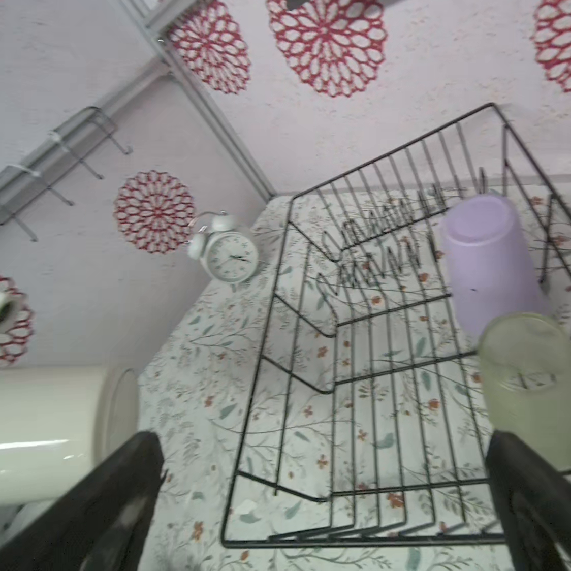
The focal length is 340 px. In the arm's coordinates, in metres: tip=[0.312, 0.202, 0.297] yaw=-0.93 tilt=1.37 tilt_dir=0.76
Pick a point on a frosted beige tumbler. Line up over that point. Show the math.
Frosted beige tumbler: pixel (533, 388)
Spot straight below the gripper: below the picture
Gap right in the picture ≈ 0.066 m
Gap up in the picture ≈ 0.072 m
Picture right, in the arm's axes = (cos(yaw), sin(yaw)) = (cos(-0.93), sin(-0.93)) = (0.598, -0.802)
Picture up, in the arm's axes = (-sin(yaw), cos(yaw)) = (0.802, 0.598)
Move = gap right × picture right + gap up × picture up = 0.066 × (0.598, -0.802) + 0.072 × (0.802, 0.598) = (0.097, -0.010) m
Target = tip + move = (0.312, 0.202) + (0.097, -0.010) = (0.409, 0.192) m
Length of the move = √(0.097² + (-0.010)²) = 0.098 m
Lined up before moving (within 0.02 m)? 0.098 ≥ 0.02, so no
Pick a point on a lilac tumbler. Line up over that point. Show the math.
Lilac tumbler: pixel (491, 262)
Spot straight below the gripper: below the picture
Gap right in the picture ≈ 0.080 m
Gap up in the picture ≈ 0.176 m
Picture right, in the arm's axes = (cos(yaw), sin(yaw)) = (cos(-0.93), sin(-0.93)) = (0.598, -0.802)
Picture up, in the arm's axes = (-sin(yaw), cos(yaw)) = (0.802, 0.598)
Move = gap right × picture right + gap up × picture up = 0.080 × (0.598, -0.802) + 0.176 × (0.802, 0.598) = (0.189, 0.041) m
Target = tip + move = (0.312, 0.202) + (0.189, 0.041) = (0.501, 0.243) m
Length of the move = √(0.189² + 0.041²) = 0.193 m
Lined up before moving (within 0.02 m)? 0.193 ≥ 0.02, so no
